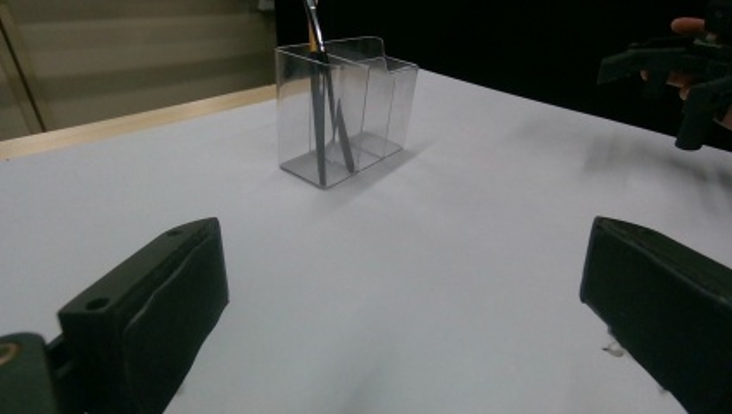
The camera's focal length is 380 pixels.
- the point at (194, 45) minus the point at (21, 268) depth: 1.310 m.
- the point at (318, 371) distance to camera: 0.175 m.
- front-most of the point at (366, 90), the point at (211, 47): The point at (366, 90).
- line length the point at (427, 361) to the point at (194, 45): 1.685 m.
- range to the point at (427, 361): 0.185 m.
- the point at (510, 171) z distance from camera: 0.379 m.
- 3D distance between the point at (318, 371) and the point at (510, 171): 0.288 m.
- the point at (211, 47) to the point at (21, 268) dist: 1.618 m.
